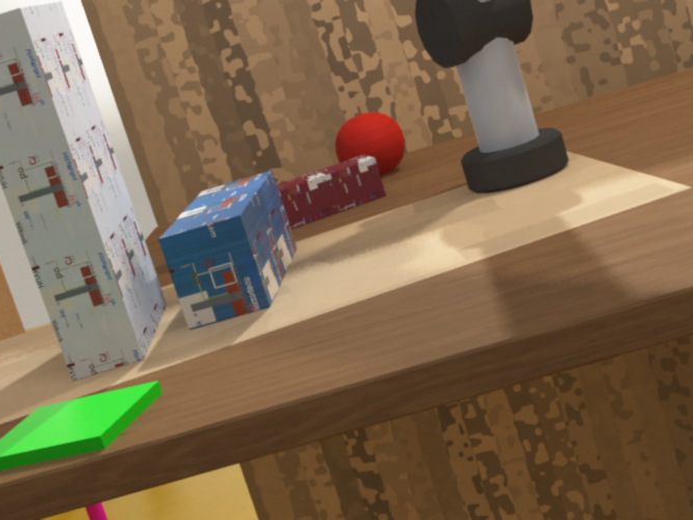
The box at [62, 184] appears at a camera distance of 1.089 metres.
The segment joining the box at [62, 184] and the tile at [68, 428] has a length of 0.217 metres.
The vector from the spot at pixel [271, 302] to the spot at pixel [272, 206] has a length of 0.152 metres.
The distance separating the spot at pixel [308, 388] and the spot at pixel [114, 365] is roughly 0.261 metres.
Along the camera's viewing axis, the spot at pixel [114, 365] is 1.119 metres out.
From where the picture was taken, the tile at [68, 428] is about 0.956 metres away.
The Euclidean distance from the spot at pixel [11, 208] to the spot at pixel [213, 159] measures 0.743 metres.
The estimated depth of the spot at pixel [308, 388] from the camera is 0.909 metres.
